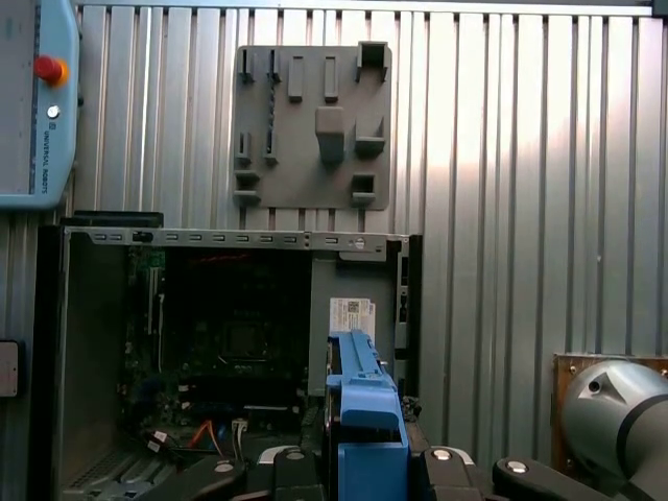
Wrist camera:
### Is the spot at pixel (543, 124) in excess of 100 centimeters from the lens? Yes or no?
No

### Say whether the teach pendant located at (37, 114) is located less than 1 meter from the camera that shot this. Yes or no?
Yes

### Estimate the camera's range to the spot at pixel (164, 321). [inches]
18.3 inches

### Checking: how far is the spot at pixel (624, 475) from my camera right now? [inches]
17.5 inches

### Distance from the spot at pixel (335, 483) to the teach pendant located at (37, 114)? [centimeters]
60.2 centimeters

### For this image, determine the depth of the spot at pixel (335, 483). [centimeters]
12.2 centimeters

